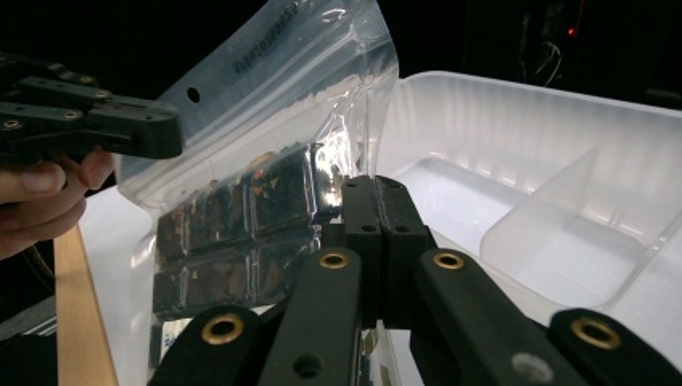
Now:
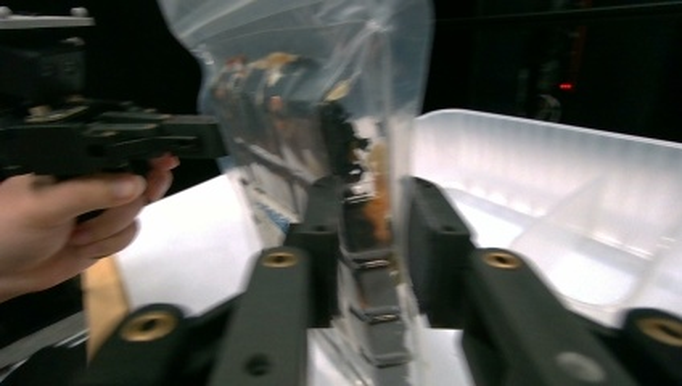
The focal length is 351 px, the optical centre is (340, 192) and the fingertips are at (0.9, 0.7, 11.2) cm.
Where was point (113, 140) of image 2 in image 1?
[21, 133]
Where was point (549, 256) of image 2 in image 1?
[536, 238]
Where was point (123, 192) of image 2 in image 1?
[40, 185]
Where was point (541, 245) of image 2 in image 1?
[528, 225]
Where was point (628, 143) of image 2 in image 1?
[626, 111]
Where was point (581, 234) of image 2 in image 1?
[571, 211]
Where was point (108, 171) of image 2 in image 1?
[19, 162]
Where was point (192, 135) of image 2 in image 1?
[126, 134]
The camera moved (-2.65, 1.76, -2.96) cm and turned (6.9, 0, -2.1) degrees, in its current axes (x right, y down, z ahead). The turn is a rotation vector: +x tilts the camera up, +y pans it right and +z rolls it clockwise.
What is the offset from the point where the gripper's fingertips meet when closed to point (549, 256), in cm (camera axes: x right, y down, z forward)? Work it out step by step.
Same point in image 1: (536, 238)
Lens distortion: small
Corrected for the turn = (536, 238) rotated by (-6.9, 0, 2.1) degrees = (538, 289)
Disparity in y = 289 - 256 = 33 px
Pixels from centre = 289 - 192 = 97 px
Depth = (focal length × move down - pixels from centre × move ahead) / disparity = (351 × 1.76 - 97 × (-2.96)) / 33 = (617.76 - (-287.12)) / 33 = 904.88 / 33 = 27.4 cm
Right of the camera ≈ 16.5 cm
Down from the camera ≈ 5.0 cm
Offset = (right, down, depth) - fingertips = (16.5, 5.0, 27.4) - (0.9, 0.7, 11.2) = (15.6, 4.3, 16.2) cm
Between the fingers? no
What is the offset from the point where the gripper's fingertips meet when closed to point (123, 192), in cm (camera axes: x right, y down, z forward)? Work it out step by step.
Same point in image 1: (40, 185)
Lens distortion: small
Corrected for the turn = (40, 185) rotated by (-6.9, 0, 2.1) degrees = (39, 216)
Disparity in x = 39 - 123 = -84 px
Pixels from centre = 39 - 340 = -301 px
Depth = (focal length × move right - pixels from centre × move ahead) / disparity = (351 × (-2.65) - (-301) × (-2.96)) / (-84) = (-930.15 - 890.96) / (-84) = -1821.11 / (-84) = 21.7 cm
Right of the camera ≈ -13.6 cm
Down from the camera ≈ 0.0 cm
Offset = (right, down, depth) - fingertips = (-13.6, 0.0, 21.7) - (0.9, 0.7, 11.2) = (-14.5, -0.7, 10.5) cm
Between the fingers? no
